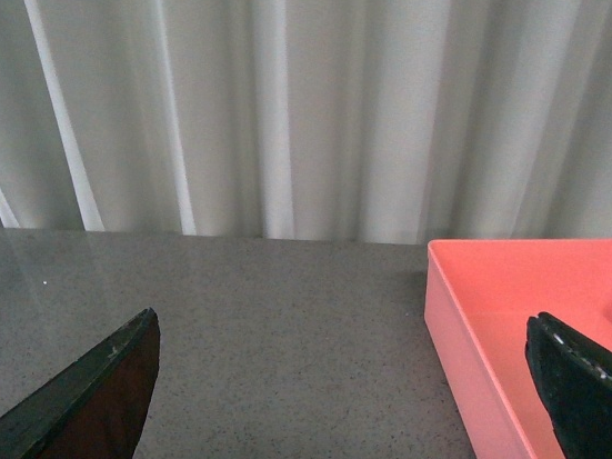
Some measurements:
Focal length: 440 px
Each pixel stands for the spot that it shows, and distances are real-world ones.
The segment joining point 345,222 and point 525,271 has a length of 284 millimetres.
Point 419,388 and point 78,367 are 423 millimetres apart.
Of the two, point 345,222 and point 377,449, the one nearest the camera is point 377,449.
Point 340,240 is at a depth of 735 millimetres.
